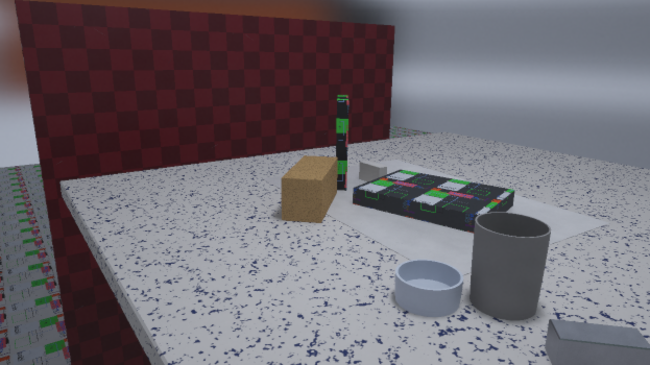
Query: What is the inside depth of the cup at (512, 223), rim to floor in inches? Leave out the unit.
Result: 2.7
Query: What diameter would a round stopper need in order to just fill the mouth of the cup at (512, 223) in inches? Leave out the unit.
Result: 2.3
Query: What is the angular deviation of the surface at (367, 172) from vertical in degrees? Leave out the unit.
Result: 0
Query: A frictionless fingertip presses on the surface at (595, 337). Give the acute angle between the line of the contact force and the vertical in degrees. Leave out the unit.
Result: 1
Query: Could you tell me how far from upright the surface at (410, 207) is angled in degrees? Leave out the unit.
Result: 1
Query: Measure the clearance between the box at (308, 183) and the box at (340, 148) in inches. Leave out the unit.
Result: 0.6
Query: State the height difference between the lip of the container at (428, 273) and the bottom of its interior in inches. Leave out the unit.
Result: 0.8
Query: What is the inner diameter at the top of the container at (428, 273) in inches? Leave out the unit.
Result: 2.2
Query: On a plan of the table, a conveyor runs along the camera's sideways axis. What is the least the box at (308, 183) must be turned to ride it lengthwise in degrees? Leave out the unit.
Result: 80
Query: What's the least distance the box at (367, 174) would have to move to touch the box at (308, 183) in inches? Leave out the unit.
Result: 3.4
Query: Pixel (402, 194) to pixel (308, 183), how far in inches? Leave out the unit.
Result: 5.5
